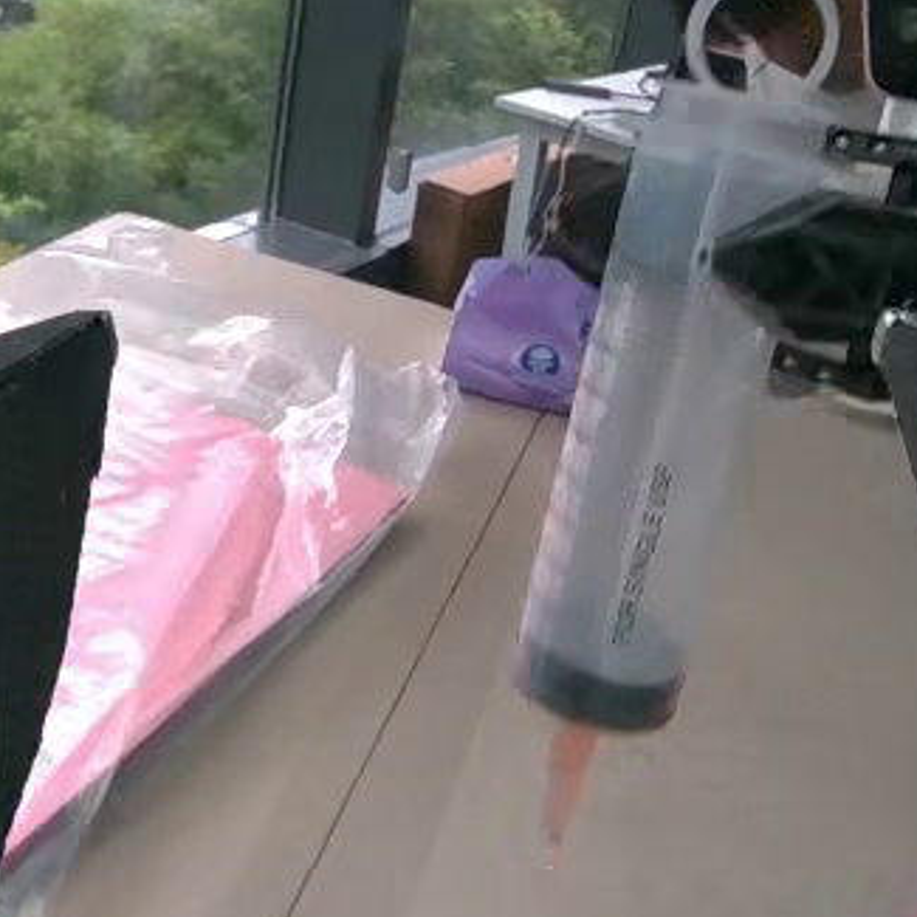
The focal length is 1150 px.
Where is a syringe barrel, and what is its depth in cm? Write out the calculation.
Position in the image: (681, 359)
Edge pixels: (573, 717), (748, 104)
Apparent span = √((748 - 573)² + (717 - 104)²) = 637 px
Actual span ≈ 12.6 cm
Distance = focal length × actual span / apparent span = 1150 × 12.6 / 637 = 22.7 cm
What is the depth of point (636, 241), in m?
0.218
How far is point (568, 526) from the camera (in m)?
0.232
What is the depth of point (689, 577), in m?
0.228
